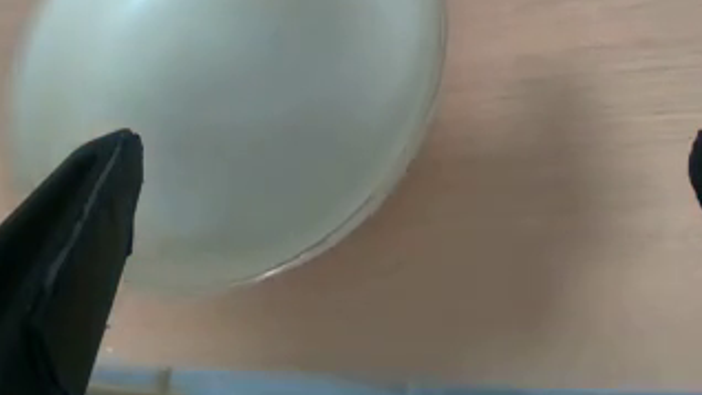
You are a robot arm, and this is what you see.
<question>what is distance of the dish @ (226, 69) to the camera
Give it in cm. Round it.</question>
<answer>25 centimeters or so.</answer>
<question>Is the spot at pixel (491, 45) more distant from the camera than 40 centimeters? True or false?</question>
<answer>False.</answer>
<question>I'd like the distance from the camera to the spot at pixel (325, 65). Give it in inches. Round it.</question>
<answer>Maybe 9 inches.</answer>
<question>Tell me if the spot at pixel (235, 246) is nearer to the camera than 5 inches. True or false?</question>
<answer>False.</answer>
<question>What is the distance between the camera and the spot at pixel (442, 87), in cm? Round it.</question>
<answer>Estimated at 22 centimeters.</answer>
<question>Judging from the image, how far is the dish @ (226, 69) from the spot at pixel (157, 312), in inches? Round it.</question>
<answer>Estimated: 3 inches.</answer>
